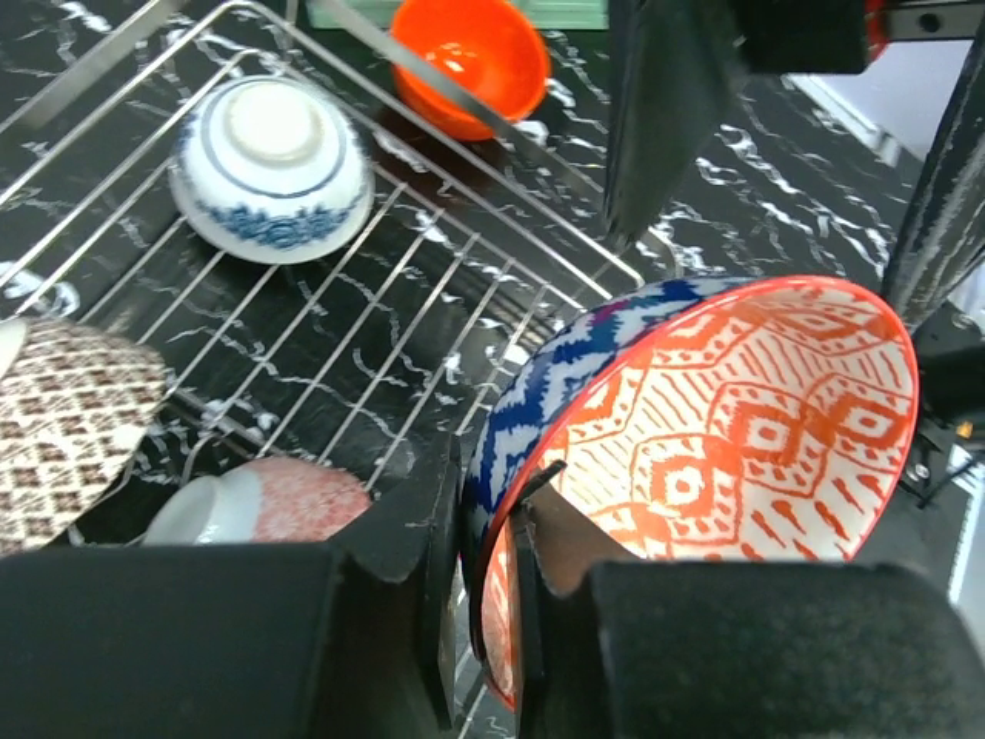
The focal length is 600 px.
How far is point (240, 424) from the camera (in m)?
0.36
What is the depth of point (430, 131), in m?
0.45
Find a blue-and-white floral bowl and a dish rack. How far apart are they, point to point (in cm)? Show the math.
Blue-and-white floral bowl: pixel (271, 176), depth ≈ 32.6 cm
Dish rack: pixel (336, 361), depth ≈ 38.9 cm
Offset across the image ≈ 10.1 cm
Depth offset = 38.9 − 32.6 = 6.3 cm
Straight-line distance = √(offset across the image² + depth offset²) = √(10.1² + 6.3²) = 11.9 cm
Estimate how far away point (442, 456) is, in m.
0.13
